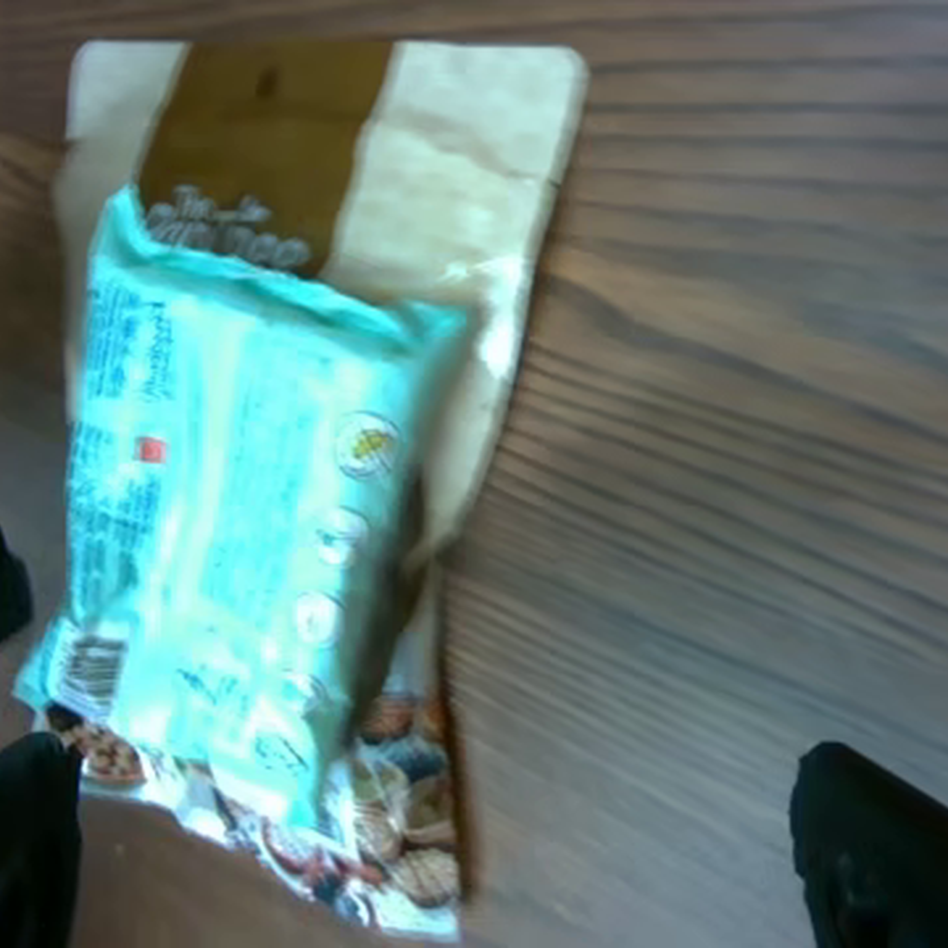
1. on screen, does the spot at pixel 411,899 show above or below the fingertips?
The spot at pixel 411,899 appears below the fingertips in the 2D image.
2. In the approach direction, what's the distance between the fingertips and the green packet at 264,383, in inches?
Looks like 3 in.
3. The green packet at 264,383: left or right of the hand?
Left, I think.
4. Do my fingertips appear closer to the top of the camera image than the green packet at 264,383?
No.
